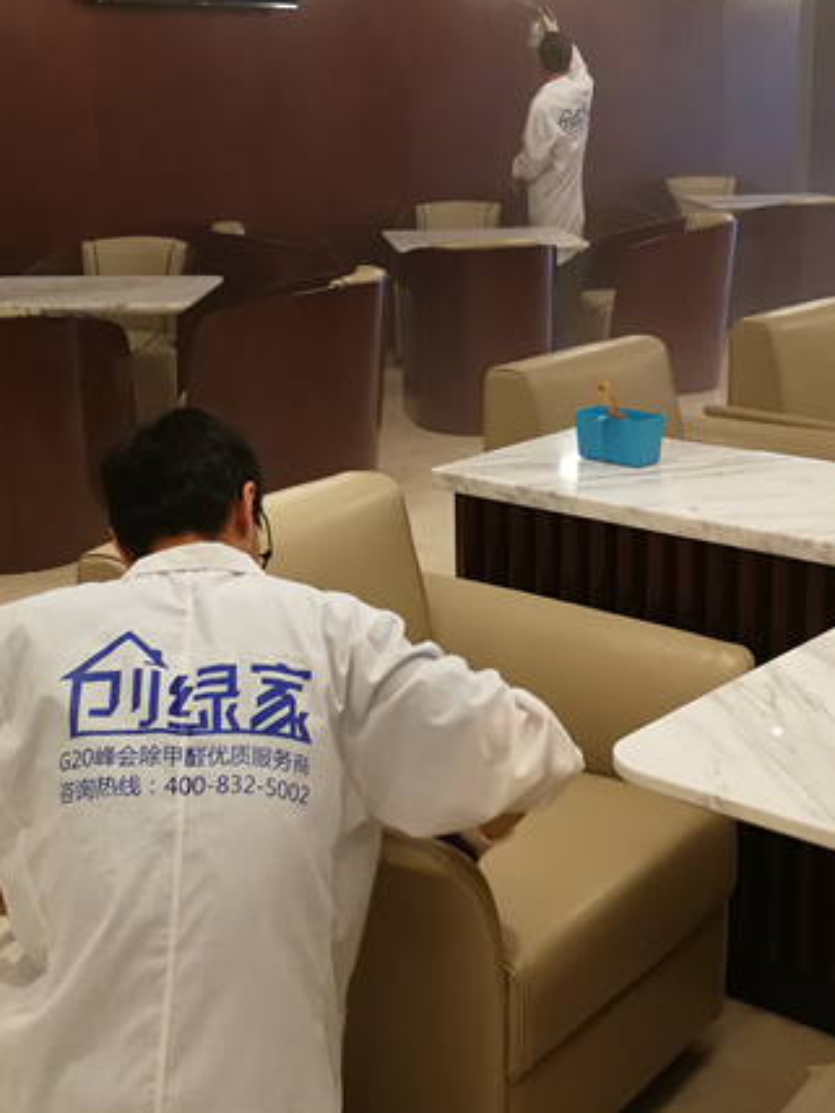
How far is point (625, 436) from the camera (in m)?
2.915
